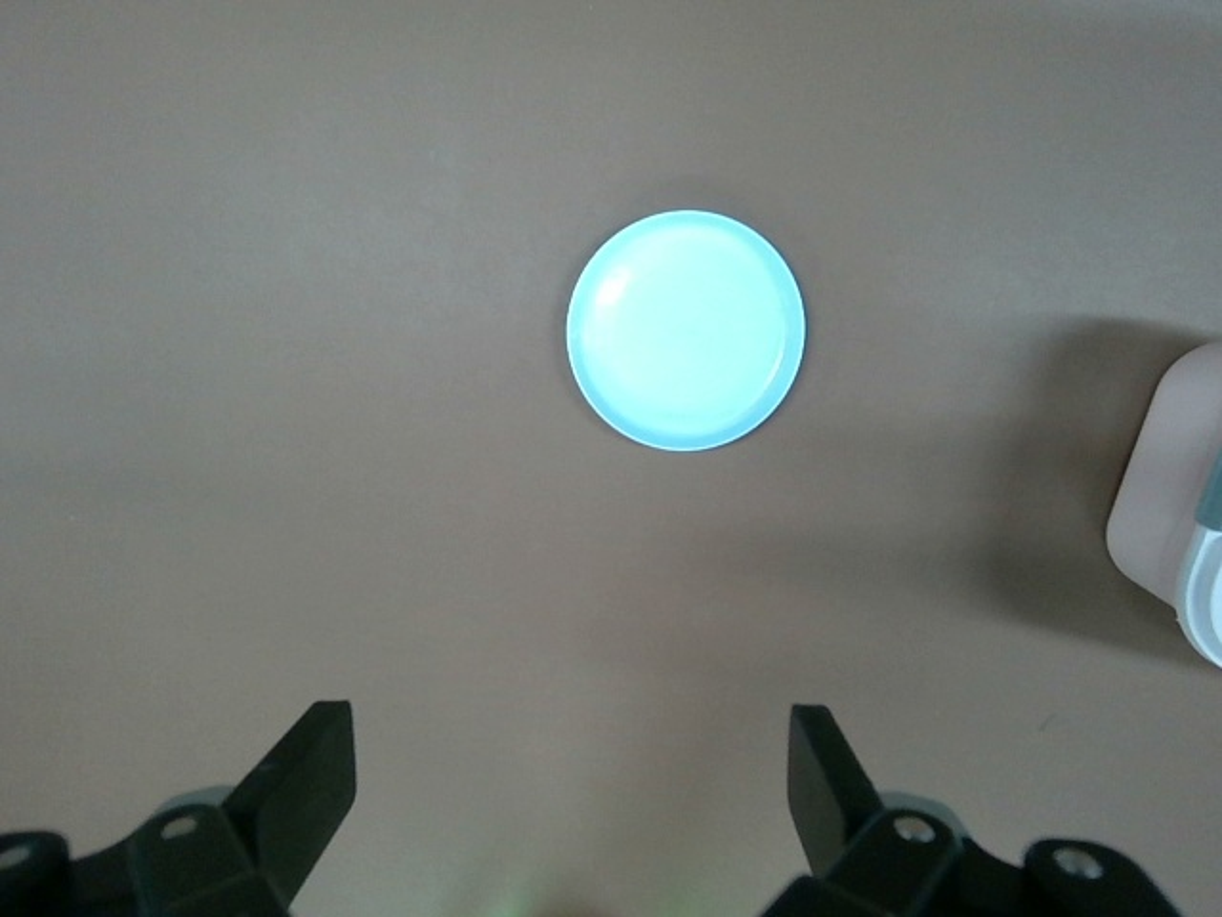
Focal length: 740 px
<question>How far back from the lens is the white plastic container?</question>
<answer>I'd say 50.4 cm.</answer>
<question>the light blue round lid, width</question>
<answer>That'd be about 18.5 cm.</answer>
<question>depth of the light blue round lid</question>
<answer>About 59.0 cm.</answer>
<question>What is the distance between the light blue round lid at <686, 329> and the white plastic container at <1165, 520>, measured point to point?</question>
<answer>Close to 36.4 cm.</answer>
